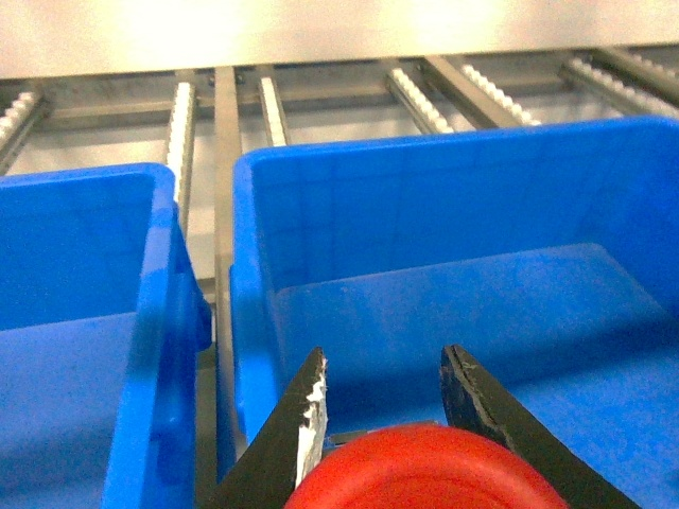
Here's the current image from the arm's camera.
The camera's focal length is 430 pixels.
[request] For this image, determine the depth of the point at column 467, row 101. [inches]
[reply] about 31.5 in
[request] For this image, determine the depth of the blue box at column 446, row 191. [inches]
[reply] about 15.7 in
[request] Please compute the straight-line distance between the blue box at column 446, row 191 and the point at column 556, row 235. [inches]
[reply] about 6.8 in
[request] For this image, determine the depth of the metal rail at column 223, row 212. [inches]
[reply] about 19.9 in
